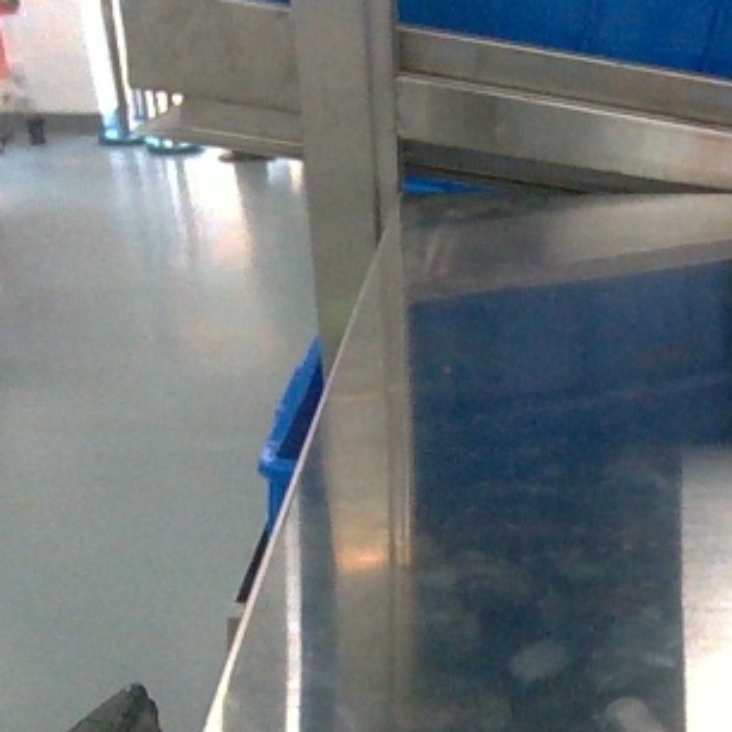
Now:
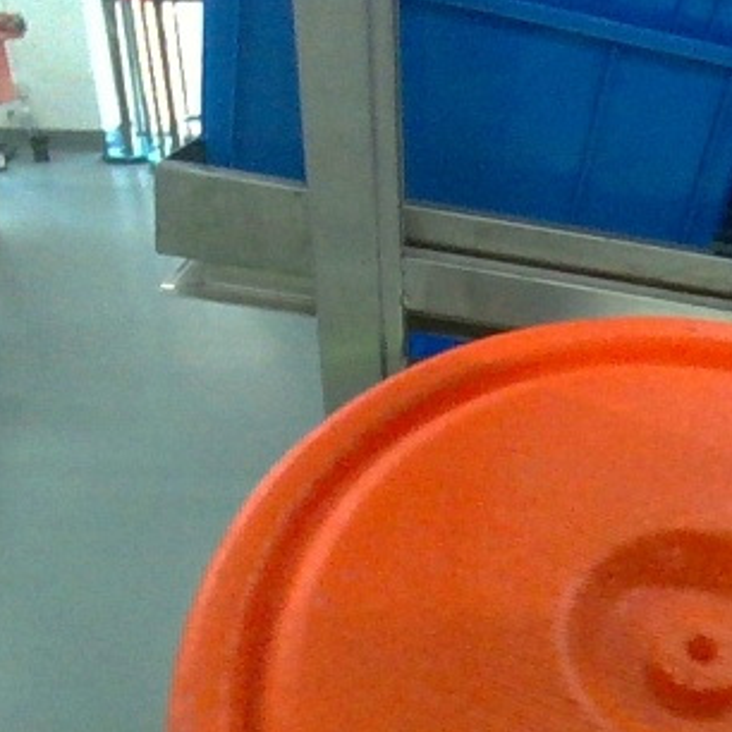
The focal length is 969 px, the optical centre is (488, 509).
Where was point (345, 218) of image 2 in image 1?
[334, 27]
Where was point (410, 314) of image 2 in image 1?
[405, 145]
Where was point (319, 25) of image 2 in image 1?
out of view
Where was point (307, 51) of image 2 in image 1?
out of view
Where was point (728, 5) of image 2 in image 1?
out of view
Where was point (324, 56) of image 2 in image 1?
out of view
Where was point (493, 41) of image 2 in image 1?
out of view
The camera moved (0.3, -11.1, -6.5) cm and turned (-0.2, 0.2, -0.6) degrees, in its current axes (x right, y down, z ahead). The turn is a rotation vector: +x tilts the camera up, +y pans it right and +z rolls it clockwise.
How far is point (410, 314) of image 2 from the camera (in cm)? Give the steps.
Match in image 1: (405, 145)
Lens distortion: small
Corrected for the turn = (405, 145) rotated by (0.2, -0.2, 0.6) degrees = (405, 140)
Shift in y = 140 − 314 = -174 px
Pixels from centre = 140 − 509 = -369 px
Depth = (focal length × move down − pixels from centre × move ahead) / shift = (969 × (-11.1) − (-369) × (-6.5)) / (-174) = (-10755.9 − 2398.5) / (-174) = -13154.4 / (-174) = 75.6 cm
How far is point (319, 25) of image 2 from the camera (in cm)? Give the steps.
Match in image 1: out of view, so can't triangulate
Estimated depth ≈ 63.0 cm
